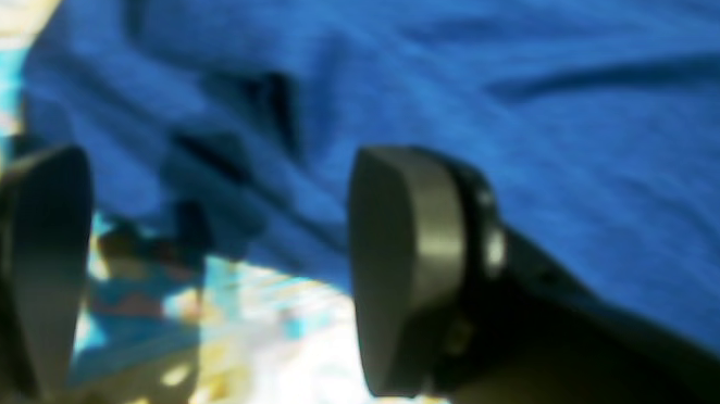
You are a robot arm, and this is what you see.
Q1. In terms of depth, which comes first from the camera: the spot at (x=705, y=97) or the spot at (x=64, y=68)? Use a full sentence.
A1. Of the spot at (x=705, y=97) and the spot at (x=64, y=68), the lower depth value goes to the spot at (x=64, y=68).

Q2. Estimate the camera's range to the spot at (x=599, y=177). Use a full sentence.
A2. Measured from the camera, the spot at (x=599, y=177) is 28.3 cm away.

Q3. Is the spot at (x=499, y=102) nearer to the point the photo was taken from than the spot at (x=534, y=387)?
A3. no

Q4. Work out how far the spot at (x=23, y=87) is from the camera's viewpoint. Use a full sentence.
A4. The z-distance from the camera to the spot at (x=23, y=87) is 14.5 cm.

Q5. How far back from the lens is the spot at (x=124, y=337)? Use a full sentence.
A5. The spot at (x=124, y=337) has a depth from the camera of 15.0 cm.

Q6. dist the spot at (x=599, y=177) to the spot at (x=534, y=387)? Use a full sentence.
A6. The spot at (x=599, y=177) and the spot at (x=534, y=387) are 22.1 cm apart.

